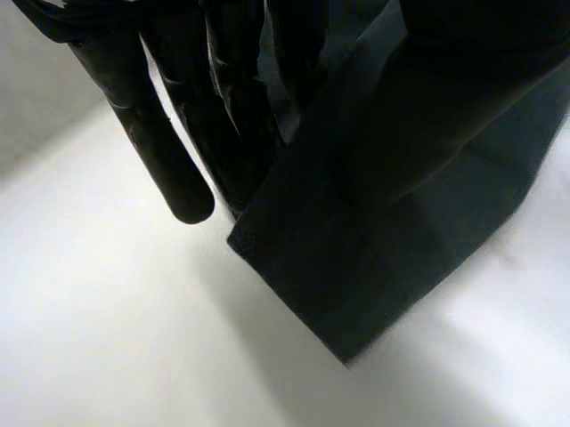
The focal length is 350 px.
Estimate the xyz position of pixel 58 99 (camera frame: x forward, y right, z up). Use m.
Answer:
(0.592, -0.389, 0.201)

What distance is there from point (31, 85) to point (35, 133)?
0.079m

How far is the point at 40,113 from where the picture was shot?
58.6 centimetres

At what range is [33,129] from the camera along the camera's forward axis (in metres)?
0.589

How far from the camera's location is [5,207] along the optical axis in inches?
21.42

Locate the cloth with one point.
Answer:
[383, 204]

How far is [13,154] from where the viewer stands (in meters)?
0.587

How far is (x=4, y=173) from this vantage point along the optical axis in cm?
58.9

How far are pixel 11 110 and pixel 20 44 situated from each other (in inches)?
4.14

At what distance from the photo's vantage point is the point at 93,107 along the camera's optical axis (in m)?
0.628

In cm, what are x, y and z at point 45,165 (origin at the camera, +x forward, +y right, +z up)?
(58.6, -40.6, 8.6)

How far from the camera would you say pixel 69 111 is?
60.9cm

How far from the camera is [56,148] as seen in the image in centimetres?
61.8
